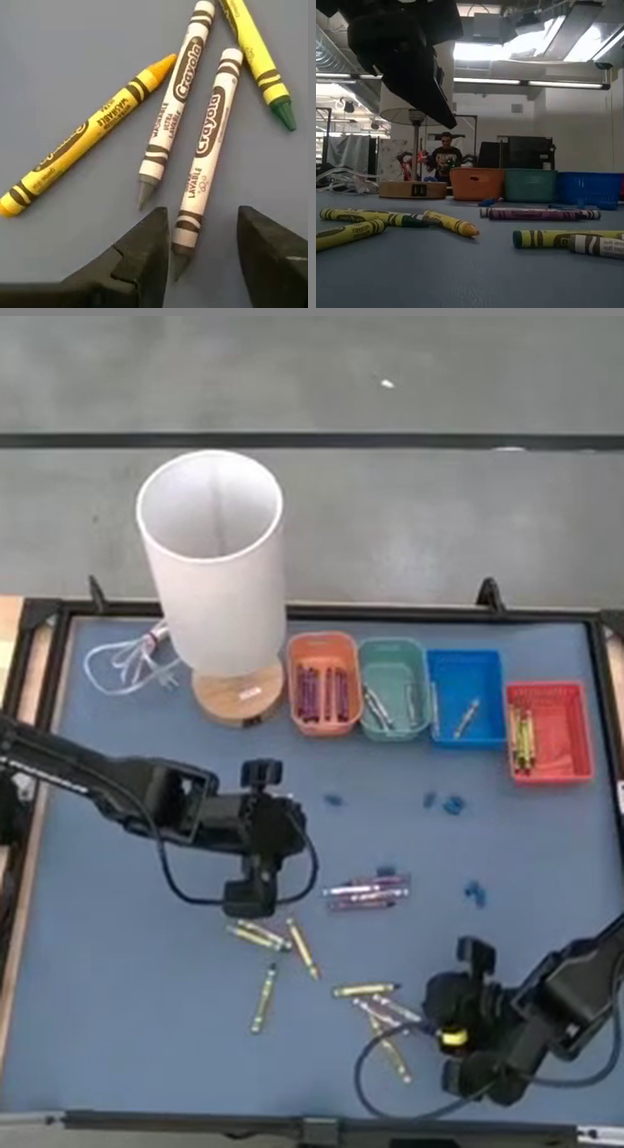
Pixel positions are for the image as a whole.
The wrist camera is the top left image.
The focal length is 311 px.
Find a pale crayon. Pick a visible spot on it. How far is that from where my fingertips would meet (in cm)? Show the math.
Where the fingertips would meet: pixel (205, 222), depth ≈ 10.9 cm
Pale crayon: pixel (203, 143), depth ≈ 11.4 cm
Ahead = object depth - fingertip depth = 11.4 - 10.9 = 0.5 cm
Right of the fingertips ≈ 0.0 cm
Down from the fingertips ≈ -2.8 cm
Distance = √(ahead² + right² + down²) = √(0.5² + 0.0² + (-2.8)²) = 2.8 cm
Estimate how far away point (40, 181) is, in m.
0.12
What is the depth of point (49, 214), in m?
0.12
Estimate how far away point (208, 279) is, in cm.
10.7
